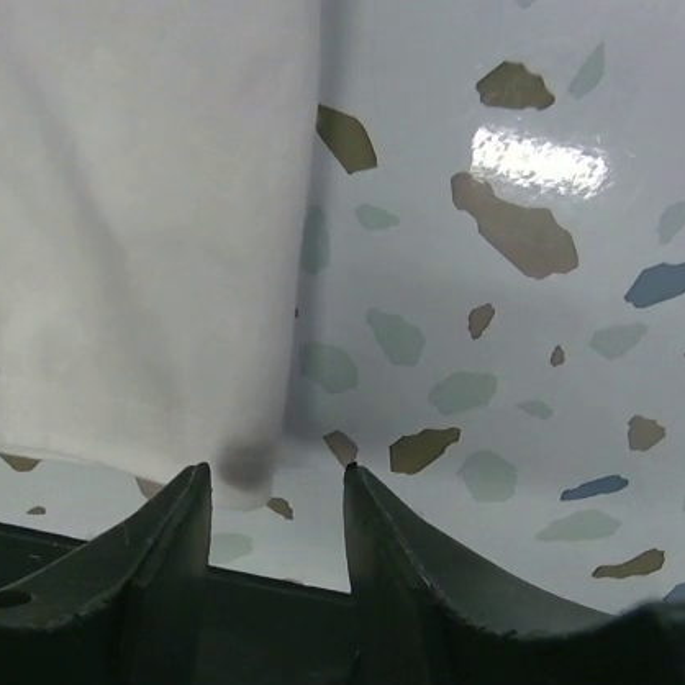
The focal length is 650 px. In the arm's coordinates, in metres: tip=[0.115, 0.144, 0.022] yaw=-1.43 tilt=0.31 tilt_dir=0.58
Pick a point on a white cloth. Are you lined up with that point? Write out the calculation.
White cloth: pixel (23, 208)
Where the gripper would land: (285, 435)
Error right in the picture ~ -0.057 m
Error up in the picture ~ 0.057 m
Picture right, in the arm's axes = (cos(yaw), sin(yaw)) = (cos(-1.43), sin(-1.43)) = (0.140, -0.990)
Picture up, in the arm's axes = (-sin(yaw), cos(yaw)) = (0.990, 0.140)
Move = error right * picture right + error up * picture up = -0.057 * (0.140, -0.990) + 0.057 * (0.990, 0.140) = (0.048, 0.064) m
New position = tip + move = (0.115, 0.144) + (0.048, 0.064) = (0.163, 0.208) m
Length of the move = sqrt(0.048**2 + 0.064**2) = 0.080 m
Lined up (within 0.02 m)? 0.080 >= 0.02, so no
